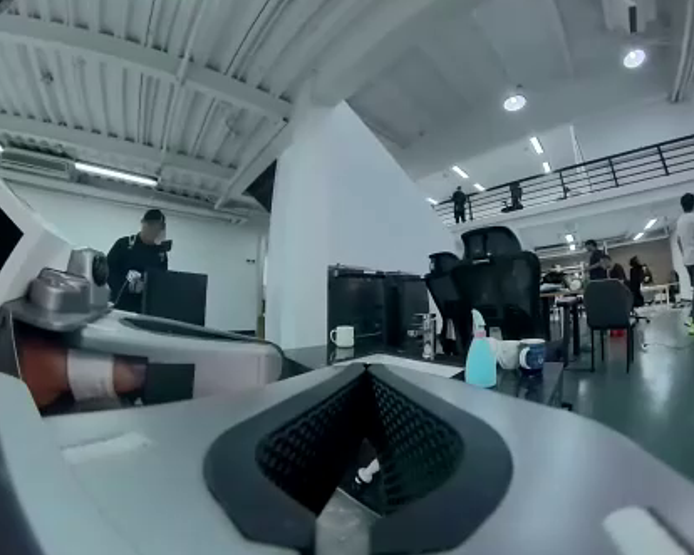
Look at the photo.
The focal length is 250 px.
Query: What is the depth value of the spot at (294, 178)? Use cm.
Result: approximately 178cm
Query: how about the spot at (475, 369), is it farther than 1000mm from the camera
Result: nope
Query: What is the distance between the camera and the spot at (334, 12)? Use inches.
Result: approximately 46in
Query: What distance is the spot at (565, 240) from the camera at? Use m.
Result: approximately 4.36m
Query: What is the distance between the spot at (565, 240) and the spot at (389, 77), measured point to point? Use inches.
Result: approximately 208in
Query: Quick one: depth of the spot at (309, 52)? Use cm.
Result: approximately 152cm
